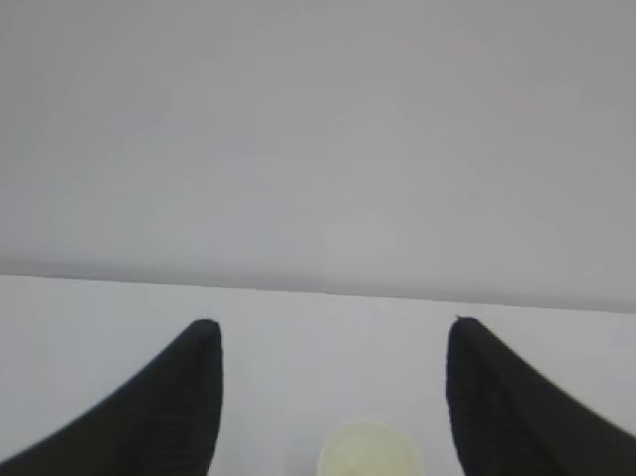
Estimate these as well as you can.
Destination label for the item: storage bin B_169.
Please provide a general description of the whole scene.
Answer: The view shows a pale, flat surface meeting a plain grey background along a nearly horizontal edge. Two dark gripper fingers extend into the lower part of the image from either side, and a pale object with a rounded top is partly visible between them at the bottom edge.
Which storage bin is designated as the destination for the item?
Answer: Storage bin B_169
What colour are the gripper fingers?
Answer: The gripper fingers are black.
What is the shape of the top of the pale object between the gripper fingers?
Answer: Rounded, roughly circular
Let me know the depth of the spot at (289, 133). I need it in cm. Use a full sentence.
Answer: The depth at the spot at (289, 133) is 52.6 cm.
